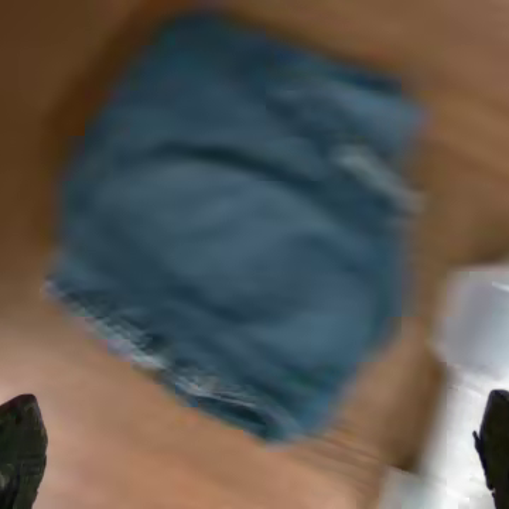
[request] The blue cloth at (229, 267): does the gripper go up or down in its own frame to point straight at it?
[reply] down
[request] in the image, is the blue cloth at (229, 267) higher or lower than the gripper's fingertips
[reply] higher
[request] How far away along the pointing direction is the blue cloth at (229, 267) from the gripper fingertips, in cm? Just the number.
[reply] 19.2
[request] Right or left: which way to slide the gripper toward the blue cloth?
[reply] left
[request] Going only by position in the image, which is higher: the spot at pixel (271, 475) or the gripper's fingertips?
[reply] the gripper's fingertips
